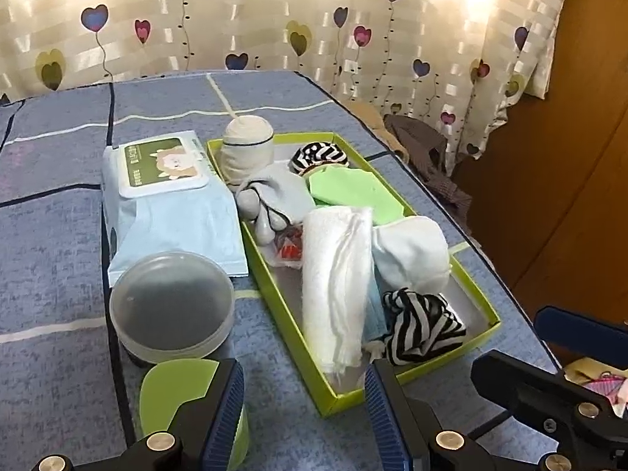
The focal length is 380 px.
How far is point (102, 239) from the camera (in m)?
0.284
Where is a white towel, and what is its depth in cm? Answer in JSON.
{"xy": [338, 265], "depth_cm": 22.5}
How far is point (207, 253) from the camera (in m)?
0.242
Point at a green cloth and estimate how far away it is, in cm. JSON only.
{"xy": [335, 185], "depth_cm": 31.1}
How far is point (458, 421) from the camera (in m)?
0.231
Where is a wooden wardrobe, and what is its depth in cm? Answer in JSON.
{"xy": [613, 191], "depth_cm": 66.3}
